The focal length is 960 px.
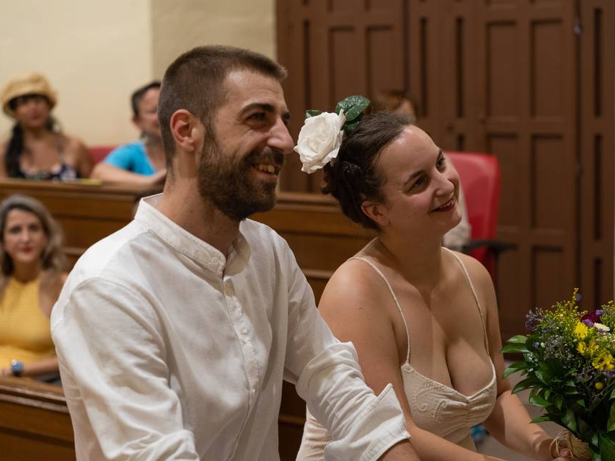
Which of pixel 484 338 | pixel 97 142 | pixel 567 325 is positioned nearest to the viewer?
pixel 567 325

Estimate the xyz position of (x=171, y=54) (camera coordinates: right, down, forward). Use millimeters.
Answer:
(-943, -1226, 6715)

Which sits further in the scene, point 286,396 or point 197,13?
point 197,13

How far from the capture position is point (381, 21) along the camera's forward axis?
246 inches

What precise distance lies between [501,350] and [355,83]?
4.64 metres

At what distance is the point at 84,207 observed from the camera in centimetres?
494

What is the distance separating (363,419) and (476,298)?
0.62 metres

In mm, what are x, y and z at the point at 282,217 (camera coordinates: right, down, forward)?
(-112, -56, 4283)

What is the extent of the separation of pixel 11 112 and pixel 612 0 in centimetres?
376

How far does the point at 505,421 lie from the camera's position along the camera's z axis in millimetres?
2233

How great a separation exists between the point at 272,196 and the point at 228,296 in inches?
8.7

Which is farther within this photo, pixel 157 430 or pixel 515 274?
pixel 515 274

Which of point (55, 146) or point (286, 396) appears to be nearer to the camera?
point (286, 396)

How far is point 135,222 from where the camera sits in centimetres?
172

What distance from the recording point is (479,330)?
2263 millimetres

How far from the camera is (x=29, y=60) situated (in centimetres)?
718

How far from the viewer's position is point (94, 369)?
59.7 inches

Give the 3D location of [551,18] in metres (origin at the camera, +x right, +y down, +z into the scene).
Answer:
(1.41, -1.23, 5.56)

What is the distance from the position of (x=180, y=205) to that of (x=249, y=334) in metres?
0.27

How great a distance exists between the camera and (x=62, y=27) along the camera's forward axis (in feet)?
23.0

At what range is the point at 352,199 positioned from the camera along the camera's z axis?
7.22ft

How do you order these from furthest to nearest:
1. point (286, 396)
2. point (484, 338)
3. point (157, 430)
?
1. point (286, 396)
2. point (484, 338)
3. point (157, 430)

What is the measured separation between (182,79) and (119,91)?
5.26 meters
